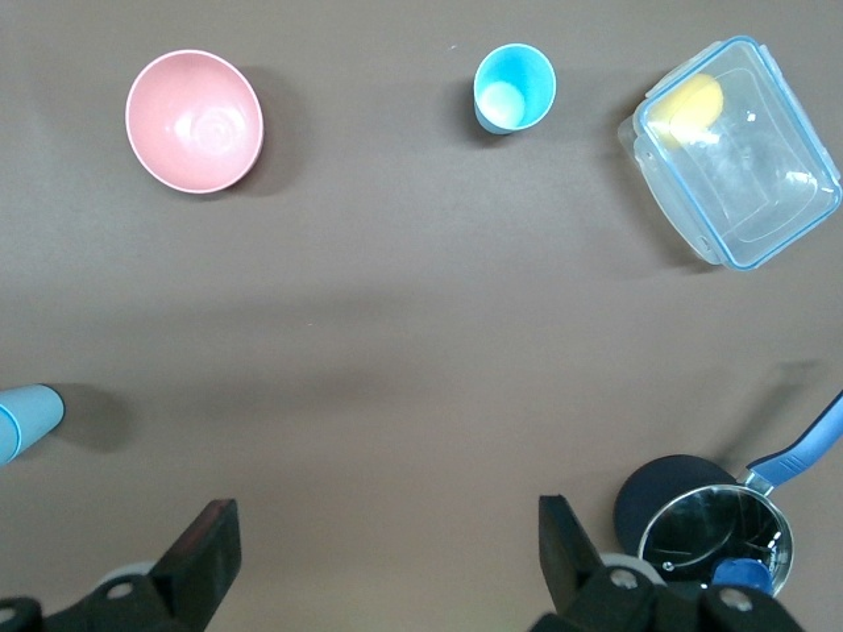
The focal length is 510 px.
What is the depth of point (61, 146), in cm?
54.2
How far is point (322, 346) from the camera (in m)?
0.585
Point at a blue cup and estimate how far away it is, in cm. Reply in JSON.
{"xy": [516, 78], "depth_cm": 52.0}
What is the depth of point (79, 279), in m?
0.567
